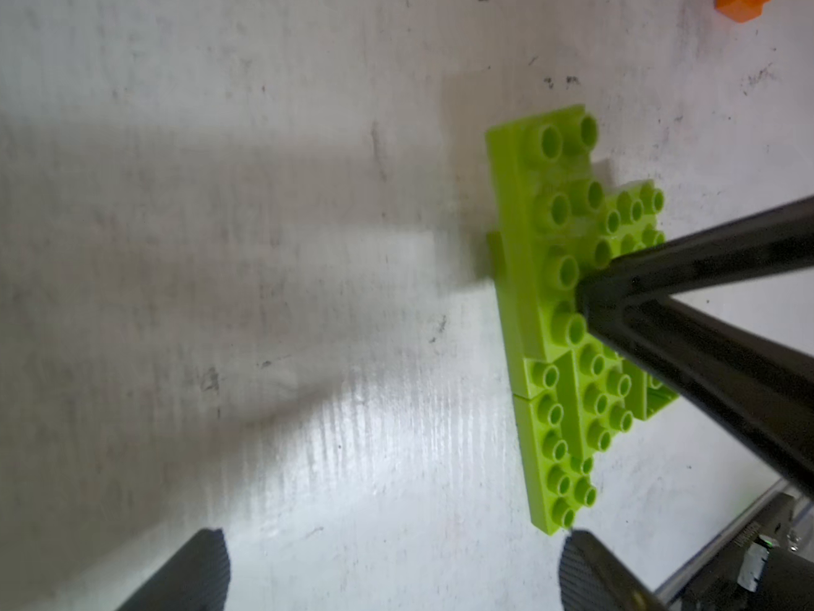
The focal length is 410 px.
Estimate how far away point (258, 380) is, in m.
0.113
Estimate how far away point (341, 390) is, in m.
0.127
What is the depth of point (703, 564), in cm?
30.1
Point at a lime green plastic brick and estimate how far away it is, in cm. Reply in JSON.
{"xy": [568, 223], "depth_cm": 13.4}
